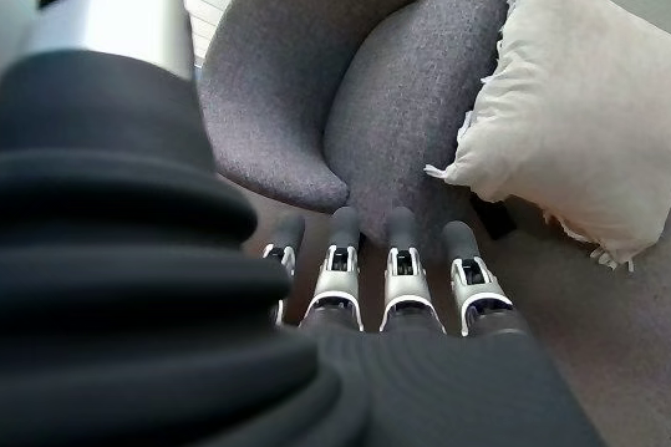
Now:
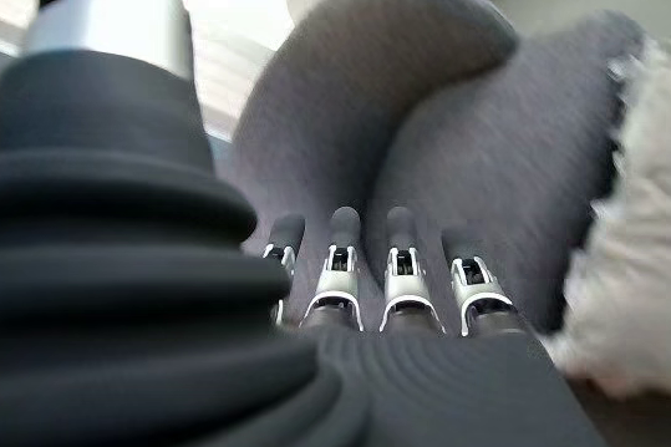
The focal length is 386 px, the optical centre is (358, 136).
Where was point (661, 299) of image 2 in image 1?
[513, 127]
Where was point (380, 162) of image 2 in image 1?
[337, 85]
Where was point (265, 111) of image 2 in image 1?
[234, 39]
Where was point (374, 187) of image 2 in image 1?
[332, 106]
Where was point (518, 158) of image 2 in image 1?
[434, 52]
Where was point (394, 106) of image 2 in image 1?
[349, 35]
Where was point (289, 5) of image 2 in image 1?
out of view
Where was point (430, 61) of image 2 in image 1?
out of view
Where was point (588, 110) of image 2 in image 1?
[482, 10]
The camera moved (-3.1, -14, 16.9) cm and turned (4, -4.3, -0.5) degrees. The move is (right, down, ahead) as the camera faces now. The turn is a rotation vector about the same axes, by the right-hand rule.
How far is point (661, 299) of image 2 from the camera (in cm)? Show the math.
Same point in image 1: (513, 127)
Lens distortion: too large to triangulate
Depth ≈ 41.2 cm
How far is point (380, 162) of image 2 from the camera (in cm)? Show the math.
Same point in image 1: (337, 85)
Lens distortion: small
With the camera's turn undone = (337, 85) rotated by (-4, 4.3, 0.5) degrees = (366, 112)
Shift in y = 112 - 162 = -50 px
Pixels from centre = 112 - 136 = -24 px
Depth = (focal length · move down - pixels from centre · move ahead) / shift = (386 · (-14) - (-24) · 16.9) / (-50) = (-5404 - (-405.6)) / (-50) = -4998.4 / (-50) = 100.0 cm
